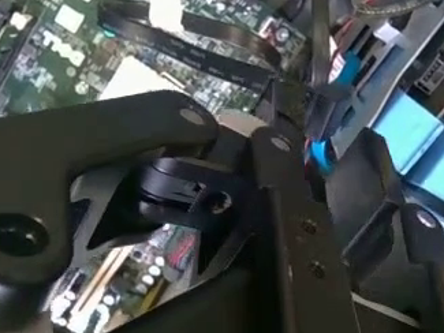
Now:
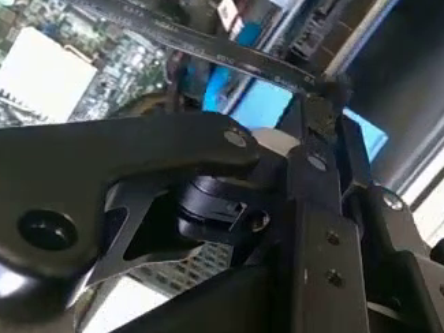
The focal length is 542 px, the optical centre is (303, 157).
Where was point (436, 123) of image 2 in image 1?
out of view
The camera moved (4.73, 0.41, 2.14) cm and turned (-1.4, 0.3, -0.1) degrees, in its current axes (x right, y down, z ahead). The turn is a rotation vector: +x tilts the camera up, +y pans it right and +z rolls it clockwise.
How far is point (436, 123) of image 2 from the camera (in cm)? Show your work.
In image 1: out of view, so can't triangulate
Depth by eye ≈ 20.7 cm
